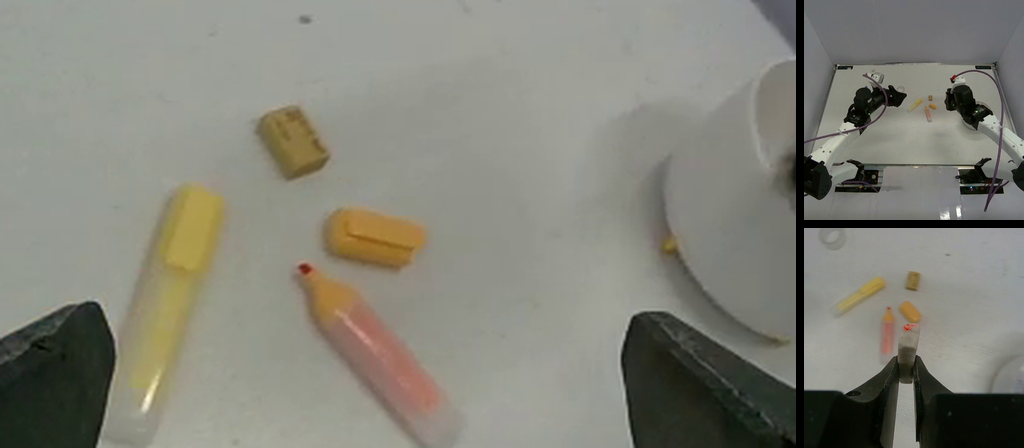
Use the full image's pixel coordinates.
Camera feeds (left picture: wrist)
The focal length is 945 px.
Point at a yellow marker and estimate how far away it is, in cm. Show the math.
Pixel: (164, 278)
Edges: (116, 441), (202, 188)
Span in pixels = √((202 - 116)² + (441 - 188)²) = 267 px
Physical span ≈ 11.6 cm
Distance from the camera = focal length × physical span / span in pixels = 945 × 11.6 / 267 = 41.1 cm
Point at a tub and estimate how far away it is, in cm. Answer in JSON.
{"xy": [741, 228], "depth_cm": 48.9}
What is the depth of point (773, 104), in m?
0.537
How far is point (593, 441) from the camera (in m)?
0.467
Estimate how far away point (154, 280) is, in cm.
39.6
